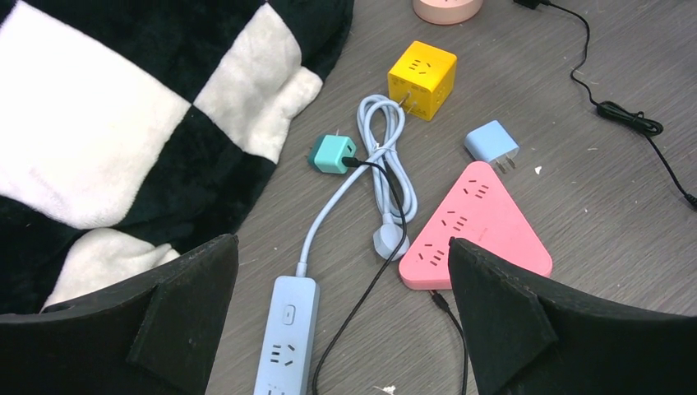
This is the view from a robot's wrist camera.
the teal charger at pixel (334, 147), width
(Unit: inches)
2.0 in, roughly.

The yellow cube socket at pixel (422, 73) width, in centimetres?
It measures about 7.4 cm.

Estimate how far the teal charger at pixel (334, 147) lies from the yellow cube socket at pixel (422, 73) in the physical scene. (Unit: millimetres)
It comes to 129 mm.

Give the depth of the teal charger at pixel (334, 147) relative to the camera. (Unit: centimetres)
41.1 cm from the camera.

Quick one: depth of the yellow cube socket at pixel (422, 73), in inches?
Estimated at 15.8 in.

